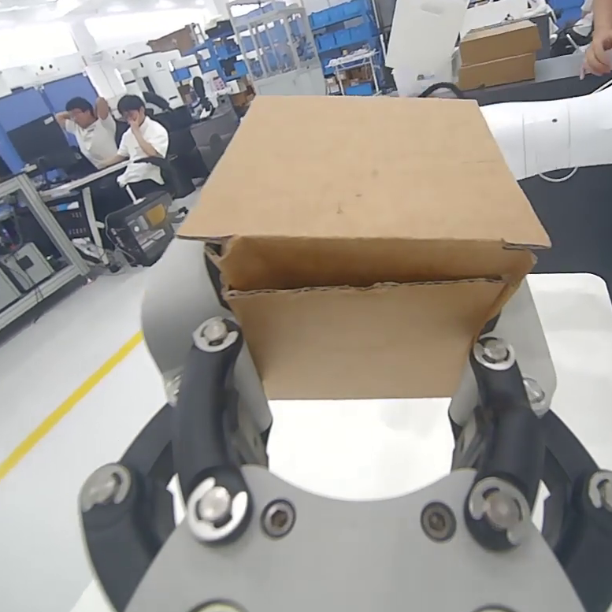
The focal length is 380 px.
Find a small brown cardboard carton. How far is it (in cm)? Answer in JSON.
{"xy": [365, 235], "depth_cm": 8.5}
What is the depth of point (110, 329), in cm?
220.7
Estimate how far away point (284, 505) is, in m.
0.061
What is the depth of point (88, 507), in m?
0.066
